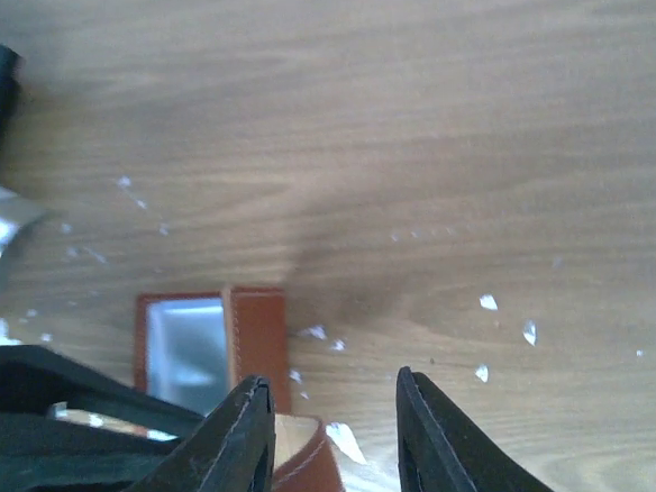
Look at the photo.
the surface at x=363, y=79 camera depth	22.4 cm
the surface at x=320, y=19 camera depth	23.5 cm
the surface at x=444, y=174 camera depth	20.8 cm
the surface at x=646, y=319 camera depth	18.0 cm
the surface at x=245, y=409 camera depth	7.6 cm
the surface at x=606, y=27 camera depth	20.0 cm
